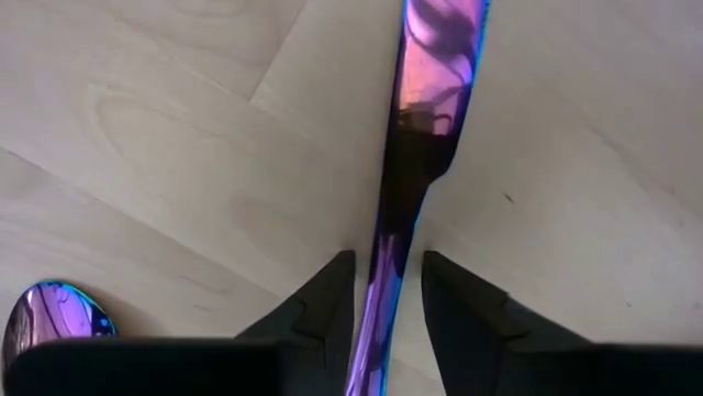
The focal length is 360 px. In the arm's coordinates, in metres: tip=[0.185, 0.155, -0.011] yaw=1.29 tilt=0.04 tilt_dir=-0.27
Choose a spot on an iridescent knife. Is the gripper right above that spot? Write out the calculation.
Iridescent knife: at (443, 22)
Where the gripper would land: (387, 260)
Gap right in the image ≈ 0.010 m
Gap up in the image ≈ 0.065 m
Image right, in the arm's axes = (cos(yaw), sin(yaw)) = (cos(1.29), sin(1.29)) = (0.277, 0.961)
Image up, in the arm's axes = (-sin(yaw), cos(yaw)) = (-0.961, 0.277)
Move = gap right · image right + gap up · image up = 0.010 · (0.277, 0.961) + 0.065 · (-0.961, 0.277) = (-0.060, 0.028) m
New position = tip + move = (0.185, 0.155) + (-0.060, 0.028) = (0.125, 0.183) m
Distance to move = √((-0.060)² + 0.028²) = 0.066 m
Lined up (within 0.02 m)? 0.066 ≥ 0.02, so no
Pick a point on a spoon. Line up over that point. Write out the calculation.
Spoon: at (57, 314)
Where the gripper would land: (387, 260)
Gap right in the image ≈ -0.102 m
Gap up in the image ≈ -0.016 m
Image right, in the arm's axes = (cos(yaw), sin(yaw)) = (cos(1.29), sin(1.29)) = (0.277, 0.961)
Image up, in the arm's axes = (-sin(yaw), cos(yaw)) = (-0.961, 0.277)
Move = gap right · image right + gap up · image up = -0.102 · (0.277, 0.961) + (-0.016) · (-0.961, 0.277) = (-0.013, -0.102) m
New position = tip + move = (0.185, 0.155) + (-0.013, -0.102) = (0.172, 0.053) m
Distance to move = √((-0.013)² + (-0.102)²) = 0.103 m
Lined up to begin with (within 0.02 m)? 0.103 ≥ 0.02, so no
